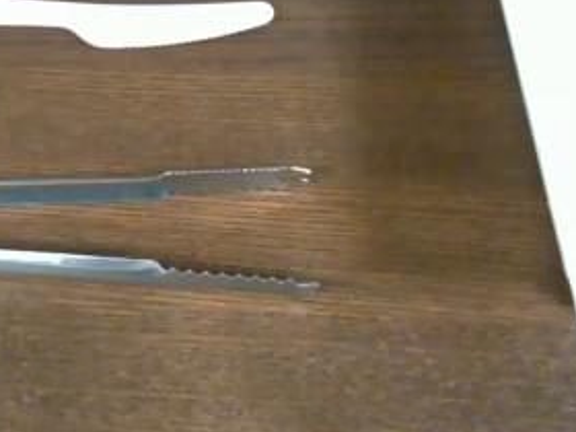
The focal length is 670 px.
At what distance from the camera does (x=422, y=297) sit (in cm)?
21.6

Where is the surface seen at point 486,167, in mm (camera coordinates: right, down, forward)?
(64, -15, 242)

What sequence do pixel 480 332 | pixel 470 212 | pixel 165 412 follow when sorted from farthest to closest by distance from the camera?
pixel 470 212, pixel 480 332, pixel 165 412

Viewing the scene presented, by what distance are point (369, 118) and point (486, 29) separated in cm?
6.1

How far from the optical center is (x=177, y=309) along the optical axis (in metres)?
0.206

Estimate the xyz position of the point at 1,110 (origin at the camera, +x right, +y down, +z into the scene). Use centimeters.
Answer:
(-10.8, -4.1, 24.0)

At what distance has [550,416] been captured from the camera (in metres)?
0.201

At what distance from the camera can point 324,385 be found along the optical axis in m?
0.198

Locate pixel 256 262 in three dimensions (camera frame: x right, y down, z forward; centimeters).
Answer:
(-1.1, 1.5, 21.7)

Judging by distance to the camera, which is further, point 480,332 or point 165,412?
point 480,332

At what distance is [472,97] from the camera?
0.843 ft

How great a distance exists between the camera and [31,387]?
188 millimetres

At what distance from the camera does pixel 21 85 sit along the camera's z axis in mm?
246

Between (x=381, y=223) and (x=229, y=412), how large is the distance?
0.080 m

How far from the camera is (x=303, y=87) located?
25.4 cm

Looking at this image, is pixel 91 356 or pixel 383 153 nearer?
pixel 91 356

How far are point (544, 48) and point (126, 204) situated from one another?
131 mm

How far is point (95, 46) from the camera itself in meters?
0.258

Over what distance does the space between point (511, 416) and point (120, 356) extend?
113 millimetres

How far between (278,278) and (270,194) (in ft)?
0.103

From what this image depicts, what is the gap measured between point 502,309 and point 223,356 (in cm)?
8.5

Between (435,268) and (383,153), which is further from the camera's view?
(383,153)

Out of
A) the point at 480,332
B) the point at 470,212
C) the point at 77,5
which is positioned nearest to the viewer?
the point at 480,332
